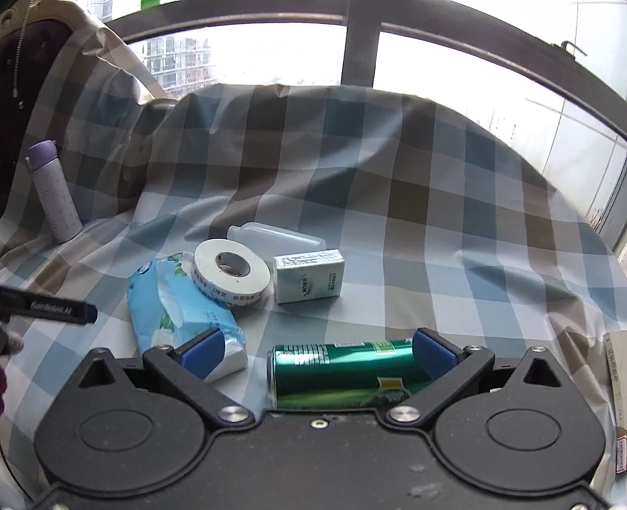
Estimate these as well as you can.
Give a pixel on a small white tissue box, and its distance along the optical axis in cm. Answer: (x=310, y=275), 30.6 centimeters
